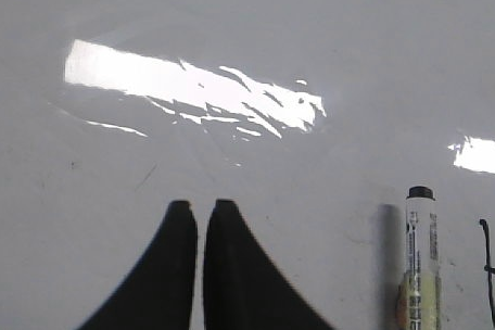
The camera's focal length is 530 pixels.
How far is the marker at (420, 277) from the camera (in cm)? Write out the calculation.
Physical size ~ 1.9 cm
Opposite edges: (404, 277), (439, 277)
Size in pixels = 439 - 404 = 35 px
Distance = focal length * physical size / size in pixels = 530 * 1.9 / 35 = 28.8 cm
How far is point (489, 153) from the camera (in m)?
0.387
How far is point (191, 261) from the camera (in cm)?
8.9
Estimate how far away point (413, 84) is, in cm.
37.8
